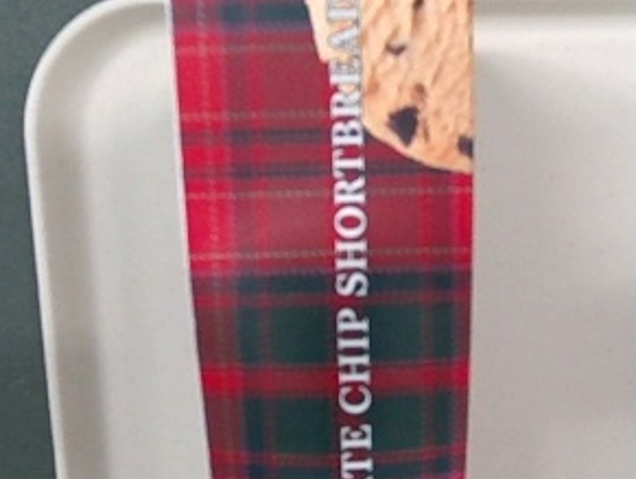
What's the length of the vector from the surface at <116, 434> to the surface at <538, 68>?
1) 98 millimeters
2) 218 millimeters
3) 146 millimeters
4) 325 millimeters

3

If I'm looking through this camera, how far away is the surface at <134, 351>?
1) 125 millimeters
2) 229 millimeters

2

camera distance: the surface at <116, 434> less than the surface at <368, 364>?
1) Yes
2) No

2

